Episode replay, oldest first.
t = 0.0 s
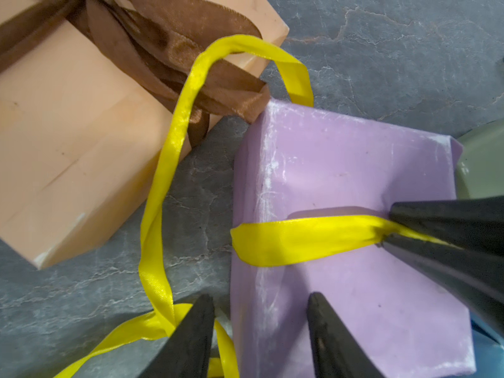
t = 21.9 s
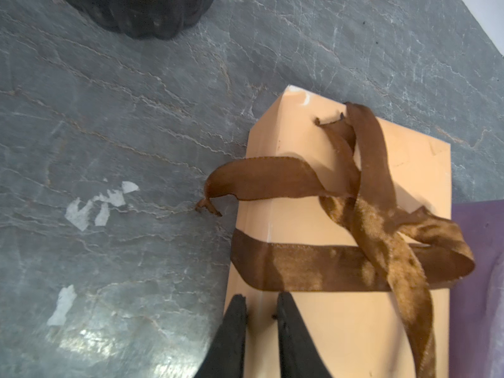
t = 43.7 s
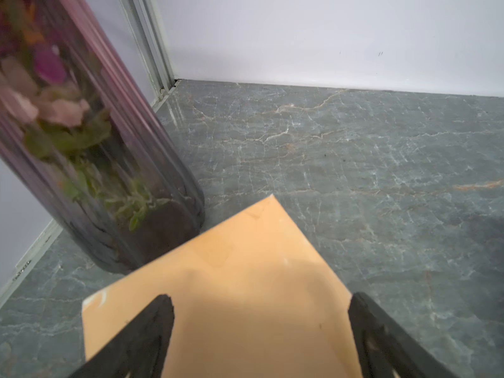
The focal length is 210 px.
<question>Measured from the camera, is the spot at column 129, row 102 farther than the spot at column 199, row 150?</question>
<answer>No.</answer>
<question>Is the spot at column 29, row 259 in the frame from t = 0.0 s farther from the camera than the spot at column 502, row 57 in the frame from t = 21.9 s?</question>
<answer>No.</answer>
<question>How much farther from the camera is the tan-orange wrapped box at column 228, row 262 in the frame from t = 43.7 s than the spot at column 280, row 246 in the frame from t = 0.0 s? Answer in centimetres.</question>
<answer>3.9 centimetres.</answer>
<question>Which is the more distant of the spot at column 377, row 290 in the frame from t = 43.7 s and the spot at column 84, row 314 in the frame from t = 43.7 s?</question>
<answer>The spot at column 377, row 290 in the frame from t = 43.7 s.</answer>
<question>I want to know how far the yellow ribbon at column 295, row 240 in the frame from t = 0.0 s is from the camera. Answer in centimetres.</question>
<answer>~9.0 centimetres.</answer>
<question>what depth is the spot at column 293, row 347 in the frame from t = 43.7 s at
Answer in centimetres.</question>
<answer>~10.1 centimetres.</answer>
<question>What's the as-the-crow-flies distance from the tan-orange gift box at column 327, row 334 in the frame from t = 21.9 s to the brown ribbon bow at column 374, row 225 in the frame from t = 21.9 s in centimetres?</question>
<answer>~5.3 centimetres.</answer>
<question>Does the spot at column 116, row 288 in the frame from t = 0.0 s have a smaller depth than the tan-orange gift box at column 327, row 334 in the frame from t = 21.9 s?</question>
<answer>No.</answer>
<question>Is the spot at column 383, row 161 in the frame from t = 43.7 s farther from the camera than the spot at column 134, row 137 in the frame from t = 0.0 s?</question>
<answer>Yes.</answer>
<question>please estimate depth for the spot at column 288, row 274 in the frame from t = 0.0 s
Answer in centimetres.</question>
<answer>~9.1 centimetres.</answer>
